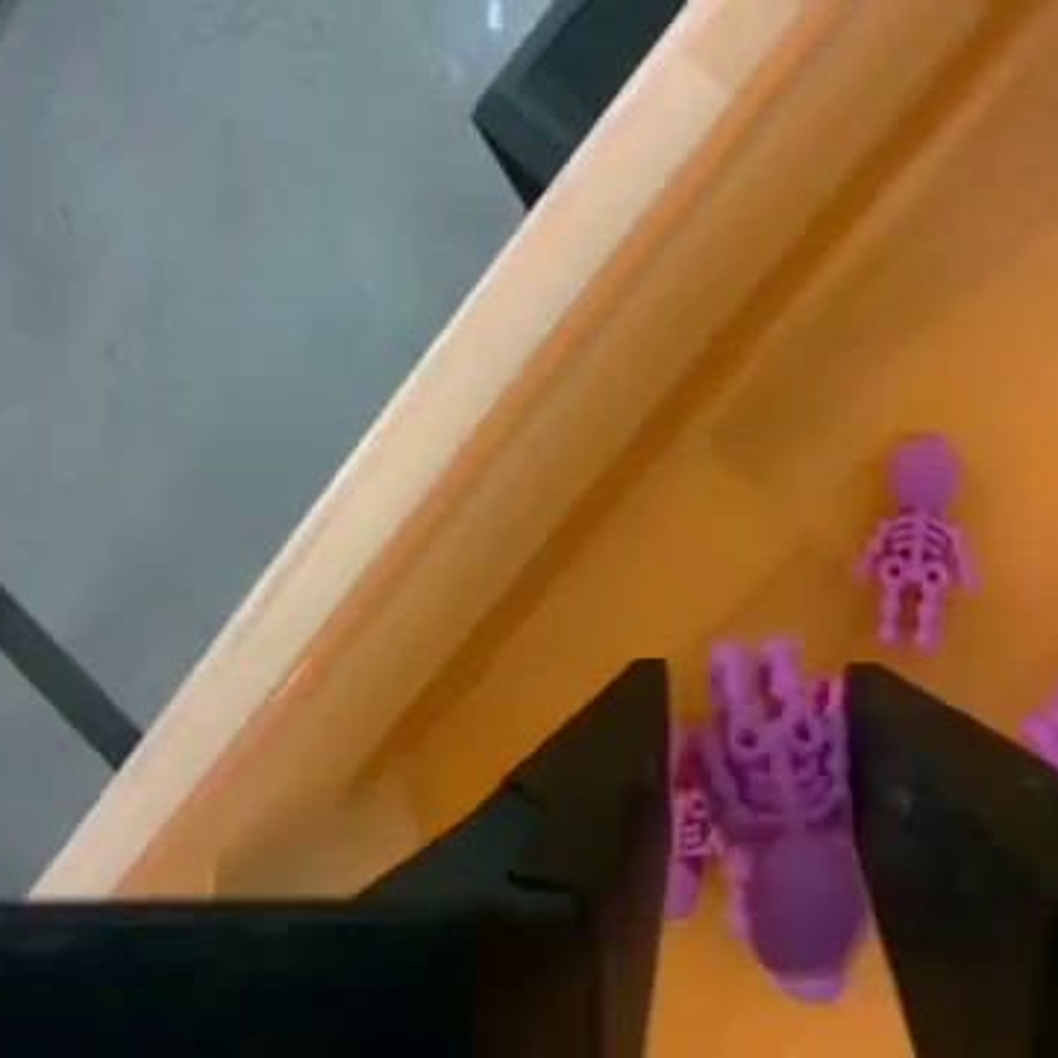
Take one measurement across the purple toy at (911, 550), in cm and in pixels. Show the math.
Real size: about 3.2 cm
Opposite edges: (897, 448), (926, 646)
Apparent size = sqrt((926 - 897)^2 + (646 - 448)^2) = 200 px
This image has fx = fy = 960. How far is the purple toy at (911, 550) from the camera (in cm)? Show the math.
Distance = focal length * real size / apparent size = 960 * 3.2 / 200 = 15.4 cm
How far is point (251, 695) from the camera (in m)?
0.13
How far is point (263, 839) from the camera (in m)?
0.16
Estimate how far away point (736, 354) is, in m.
0.16
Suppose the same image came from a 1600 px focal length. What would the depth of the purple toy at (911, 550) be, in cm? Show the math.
Distance = focal length * real size / apparent size = 1600 * 3.2 / 200 = 25.6 cm
